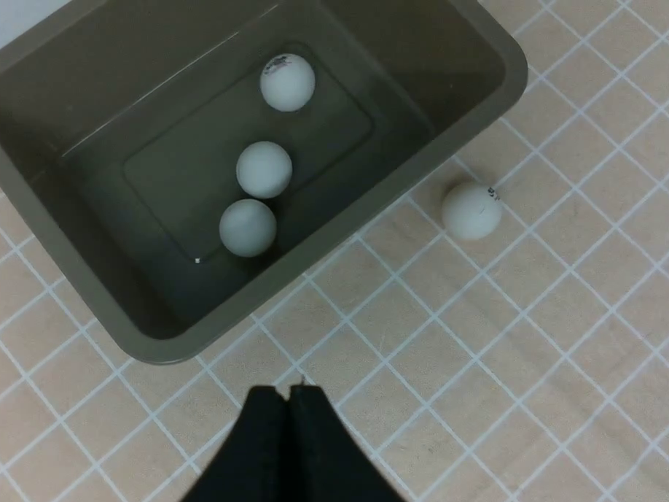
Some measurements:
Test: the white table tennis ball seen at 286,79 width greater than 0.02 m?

yes

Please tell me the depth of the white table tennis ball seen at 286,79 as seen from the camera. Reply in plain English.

0.458 m or so.

